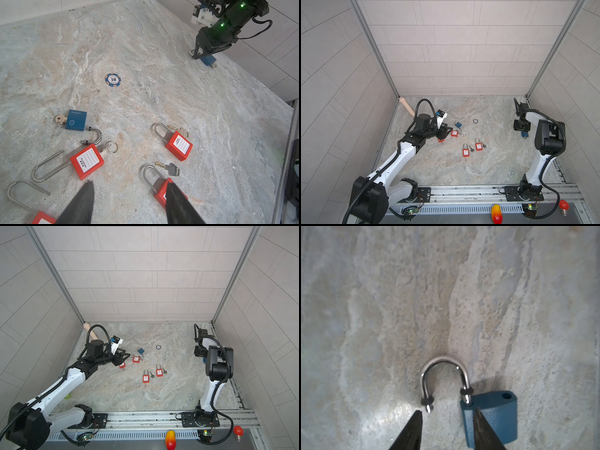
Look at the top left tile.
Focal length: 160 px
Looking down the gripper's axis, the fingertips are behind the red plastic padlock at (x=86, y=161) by 5.2 inches.
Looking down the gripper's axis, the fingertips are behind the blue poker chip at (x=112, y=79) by 12.5 inches.
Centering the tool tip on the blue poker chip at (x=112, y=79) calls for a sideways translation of 1.5 inches to the left.
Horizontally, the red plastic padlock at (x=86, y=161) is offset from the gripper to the left.
